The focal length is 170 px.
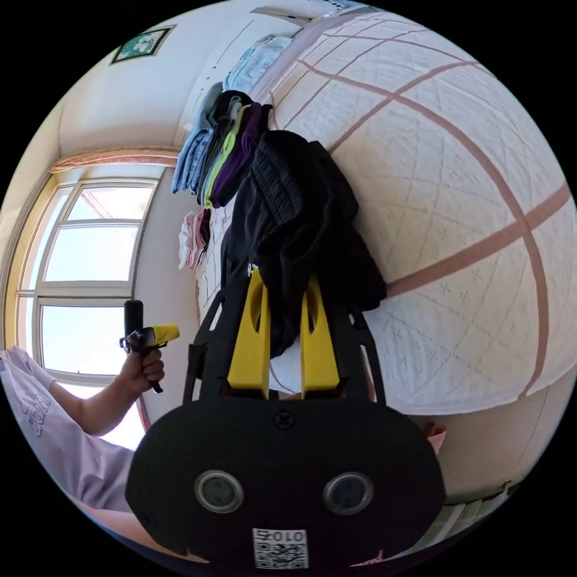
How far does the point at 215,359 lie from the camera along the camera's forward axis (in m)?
0.067

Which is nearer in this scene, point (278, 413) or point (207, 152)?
point (278, 413)

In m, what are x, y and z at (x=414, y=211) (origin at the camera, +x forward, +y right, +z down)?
(0.114, 0.110, -0.072)

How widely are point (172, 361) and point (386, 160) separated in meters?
1.492

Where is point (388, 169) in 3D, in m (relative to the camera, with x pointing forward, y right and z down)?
(0.128, 0.103, -0.129)

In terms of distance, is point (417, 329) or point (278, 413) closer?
point (278, 413)

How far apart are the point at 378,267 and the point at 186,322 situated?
4.551ft

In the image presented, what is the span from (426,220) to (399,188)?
0.043 meters

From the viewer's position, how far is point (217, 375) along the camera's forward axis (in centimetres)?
6.2

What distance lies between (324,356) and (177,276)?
1.516 meters

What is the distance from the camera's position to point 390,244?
13.7cm

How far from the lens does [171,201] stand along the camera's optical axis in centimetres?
135.9

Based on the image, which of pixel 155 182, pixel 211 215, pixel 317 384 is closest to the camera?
pixel 317 384

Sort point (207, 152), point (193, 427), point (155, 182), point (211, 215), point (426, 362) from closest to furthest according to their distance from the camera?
point (193, 427) → point (426, 362) → point (207, 152) → point (211, 215) → point (155, 182)

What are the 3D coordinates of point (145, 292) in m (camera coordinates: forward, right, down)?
(1.075, -1.169, -0.010)

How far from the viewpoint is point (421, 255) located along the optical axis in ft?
0.378

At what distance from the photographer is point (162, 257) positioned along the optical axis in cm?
121.6

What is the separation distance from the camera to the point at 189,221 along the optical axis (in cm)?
88.5

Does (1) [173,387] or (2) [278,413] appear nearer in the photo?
(2) [278,413]

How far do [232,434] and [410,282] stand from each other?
15.9 cm

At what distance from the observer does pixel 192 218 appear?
0.893m

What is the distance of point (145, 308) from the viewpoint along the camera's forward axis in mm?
1043

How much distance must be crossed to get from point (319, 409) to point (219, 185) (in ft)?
2.328
